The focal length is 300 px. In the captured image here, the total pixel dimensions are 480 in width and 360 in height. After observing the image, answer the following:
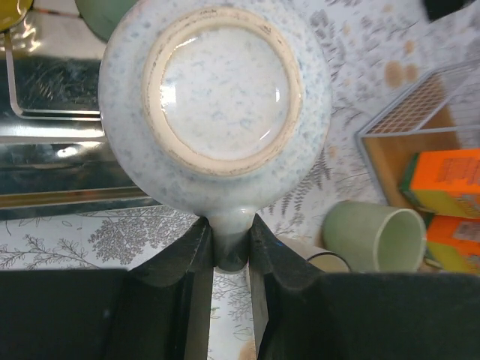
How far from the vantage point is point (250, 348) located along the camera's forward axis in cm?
36.0

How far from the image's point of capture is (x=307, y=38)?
0.106m

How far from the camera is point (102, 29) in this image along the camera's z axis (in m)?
0.254

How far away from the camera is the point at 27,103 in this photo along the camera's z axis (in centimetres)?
24.5

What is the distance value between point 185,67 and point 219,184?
4.1cm

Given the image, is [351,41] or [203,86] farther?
[351,41]

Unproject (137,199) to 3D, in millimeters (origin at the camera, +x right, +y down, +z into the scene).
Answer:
(-93, 16, 280)

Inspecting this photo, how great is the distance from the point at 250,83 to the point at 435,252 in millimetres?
473

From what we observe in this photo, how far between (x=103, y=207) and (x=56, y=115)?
90 millimetres

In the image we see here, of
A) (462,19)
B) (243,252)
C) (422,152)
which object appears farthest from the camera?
(462,19)

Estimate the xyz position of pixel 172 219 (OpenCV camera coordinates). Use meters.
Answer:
(-0.064, 0.038, 0.306)

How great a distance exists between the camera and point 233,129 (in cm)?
9.8

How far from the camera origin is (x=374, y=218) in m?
0.331

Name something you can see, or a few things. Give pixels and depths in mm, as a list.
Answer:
- pale blue speckled mug [218, 105]: 97 mm

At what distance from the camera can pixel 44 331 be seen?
30mm

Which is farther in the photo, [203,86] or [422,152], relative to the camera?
[422,152]

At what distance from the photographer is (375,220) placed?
32.6 centimetres

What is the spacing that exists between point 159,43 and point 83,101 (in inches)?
8.18
